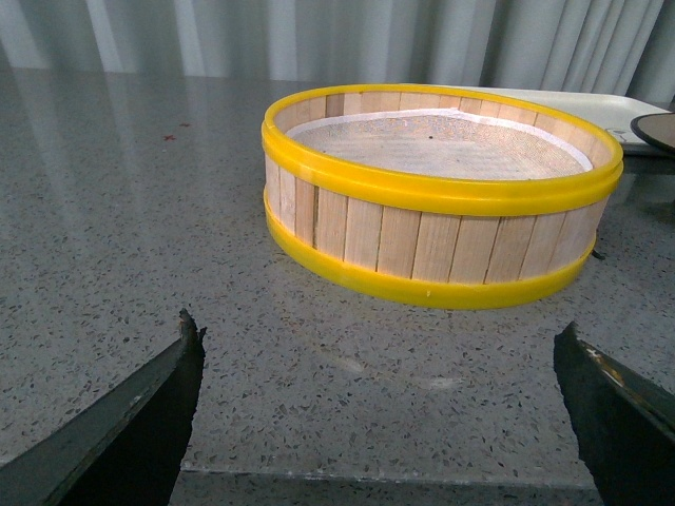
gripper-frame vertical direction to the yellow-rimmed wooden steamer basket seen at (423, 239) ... down
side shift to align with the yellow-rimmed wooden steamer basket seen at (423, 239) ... 31 millimeters right
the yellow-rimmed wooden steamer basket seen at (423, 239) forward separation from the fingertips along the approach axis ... 96 millimeters
